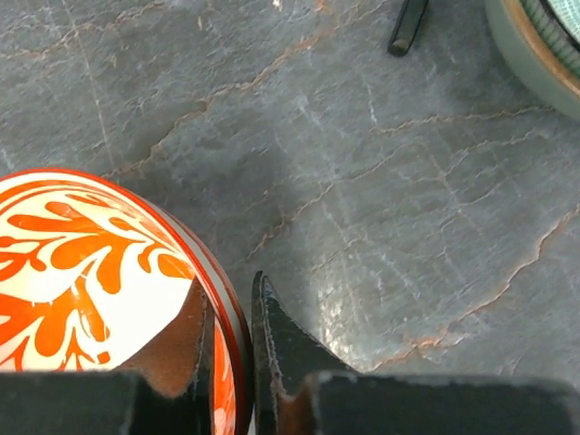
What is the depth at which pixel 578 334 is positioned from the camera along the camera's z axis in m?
0.191

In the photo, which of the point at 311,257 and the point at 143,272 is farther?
the point at 311,257

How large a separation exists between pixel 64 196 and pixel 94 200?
10mm

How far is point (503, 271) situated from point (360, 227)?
2.29 inches

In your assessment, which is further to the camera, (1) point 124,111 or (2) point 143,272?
(1) point 124,111

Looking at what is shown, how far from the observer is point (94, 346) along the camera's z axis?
0.167 meters

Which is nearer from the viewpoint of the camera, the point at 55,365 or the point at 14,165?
the point at 55,365

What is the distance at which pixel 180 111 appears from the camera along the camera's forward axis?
192mm

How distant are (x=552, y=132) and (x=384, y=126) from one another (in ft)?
0.216

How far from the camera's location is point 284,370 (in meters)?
0.076

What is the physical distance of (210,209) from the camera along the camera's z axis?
0.190 meters

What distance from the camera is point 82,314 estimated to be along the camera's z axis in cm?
16.6

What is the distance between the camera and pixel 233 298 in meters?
0.120

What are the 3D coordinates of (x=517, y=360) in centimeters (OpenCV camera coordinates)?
(8.8, 5.6, 19.0)

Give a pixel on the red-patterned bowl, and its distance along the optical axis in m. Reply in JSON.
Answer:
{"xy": [55, 276], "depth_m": 0.161}

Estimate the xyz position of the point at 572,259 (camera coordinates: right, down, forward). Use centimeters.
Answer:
(11.0, 1.7, 19.3)

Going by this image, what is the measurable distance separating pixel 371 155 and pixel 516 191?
5.8 centimetres

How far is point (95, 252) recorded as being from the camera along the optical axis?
0.162m
